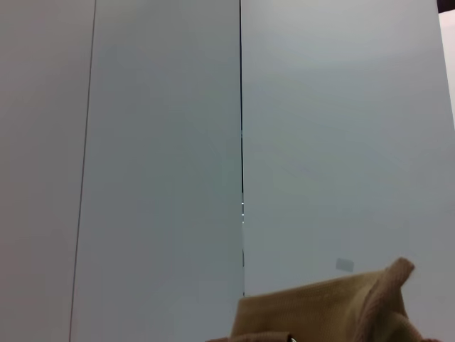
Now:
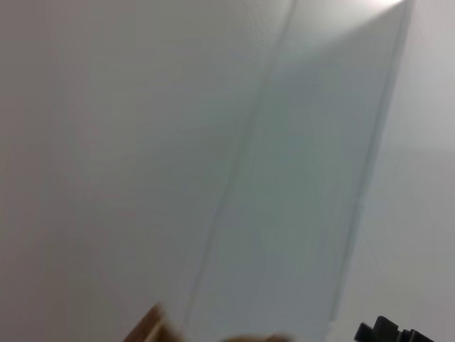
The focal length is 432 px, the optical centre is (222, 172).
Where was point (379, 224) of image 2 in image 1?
[257, 164]
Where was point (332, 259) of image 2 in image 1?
[220, 212]
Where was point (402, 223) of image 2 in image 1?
[277, 156]
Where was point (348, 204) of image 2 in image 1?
[222, 152]
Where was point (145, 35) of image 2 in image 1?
out of view
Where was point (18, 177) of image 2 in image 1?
out of view
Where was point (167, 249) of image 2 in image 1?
[15, 261]
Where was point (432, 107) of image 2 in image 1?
[278, 35]
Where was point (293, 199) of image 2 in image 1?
[162, 162]
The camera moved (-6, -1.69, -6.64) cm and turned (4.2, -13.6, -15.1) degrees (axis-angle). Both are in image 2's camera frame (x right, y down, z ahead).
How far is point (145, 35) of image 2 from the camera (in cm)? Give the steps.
Same point in image 1: out of view, so can't triangulate
Depth by eye ≈ 55.6 cm
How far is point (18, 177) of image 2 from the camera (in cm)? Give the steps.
Same point in image 1: out of view, so can't triangulate
Depth by eye ≈ 45.6 cm
